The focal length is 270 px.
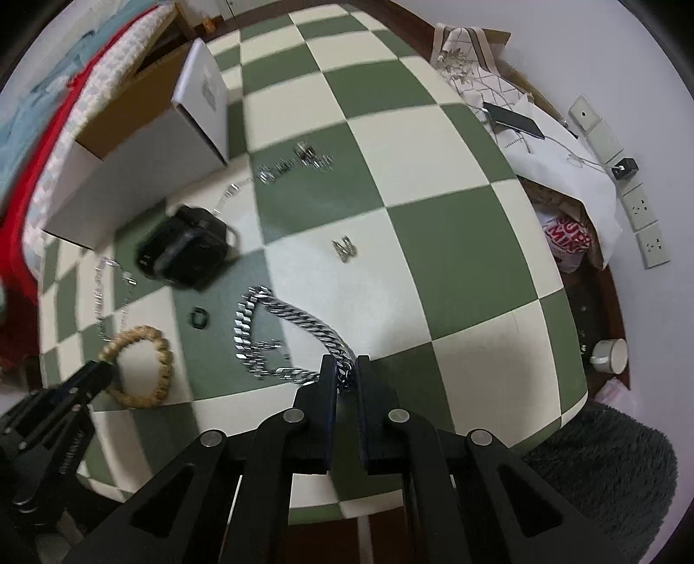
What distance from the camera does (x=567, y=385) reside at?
122 millimetres

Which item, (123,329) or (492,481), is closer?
(492,481)

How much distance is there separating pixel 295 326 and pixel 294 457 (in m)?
0.09

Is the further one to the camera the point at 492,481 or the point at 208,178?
the point at 208,178

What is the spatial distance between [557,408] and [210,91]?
0.33 m

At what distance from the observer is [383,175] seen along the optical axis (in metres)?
0.15

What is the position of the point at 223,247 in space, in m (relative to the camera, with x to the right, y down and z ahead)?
(-0.073, -0.028, 0.147)

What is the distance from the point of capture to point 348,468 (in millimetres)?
129

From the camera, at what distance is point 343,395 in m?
0.14

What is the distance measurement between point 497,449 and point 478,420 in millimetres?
83

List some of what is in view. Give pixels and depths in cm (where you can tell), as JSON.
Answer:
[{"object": "thick silver chain bracelet", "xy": [278, 310]}, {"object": "cup", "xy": [610, 356]}, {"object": "small clasp", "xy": [345, 250], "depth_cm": 14.9}, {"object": "phone", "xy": [512, 119], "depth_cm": 41.2}, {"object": "round green-and-cream table", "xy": [434, 269], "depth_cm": 14.3}]

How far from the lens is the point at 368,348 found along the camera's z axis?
14.0cm

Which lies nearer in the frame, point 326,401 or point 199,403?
point 326,401

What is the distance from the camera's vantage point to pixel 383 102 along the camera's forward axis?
0.17 metres

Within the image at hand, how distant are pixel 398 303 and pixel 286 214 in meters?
0.09

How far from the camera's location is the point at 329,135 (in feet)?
0.54

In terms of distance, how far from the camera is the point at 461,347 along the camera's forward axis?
135 millimetres

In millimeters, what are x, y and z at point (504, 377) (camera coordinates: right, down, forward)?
(91, 47, 129)
